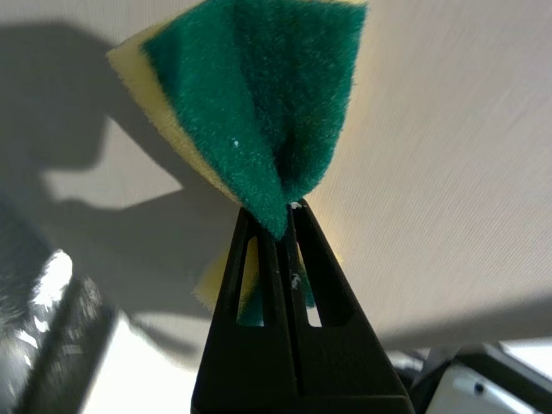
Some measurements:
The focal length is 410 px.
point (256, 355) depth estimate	7.6 cm.
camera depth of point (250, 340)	7.9 cm.
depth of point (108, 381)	25.9 cm.
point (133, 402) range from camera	26.7 cm.
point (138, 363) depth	26.8 cm.
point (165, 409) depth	27.7 cm.
